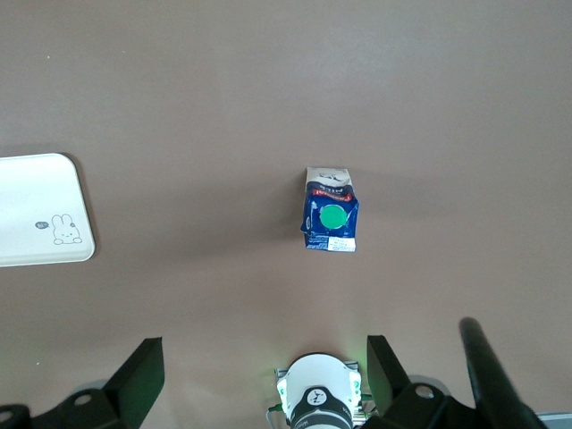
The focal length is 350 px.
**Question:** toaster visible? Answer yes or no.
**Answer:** no

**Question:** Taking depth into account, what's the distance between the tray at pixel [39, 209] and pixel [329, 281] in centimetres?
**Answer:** about 59.8 cm

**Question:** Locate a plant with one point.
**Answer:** I'd need a view that shows the plant, and this one doesn't.

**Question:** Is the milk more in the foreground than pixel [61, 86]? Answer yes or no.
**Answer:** yes

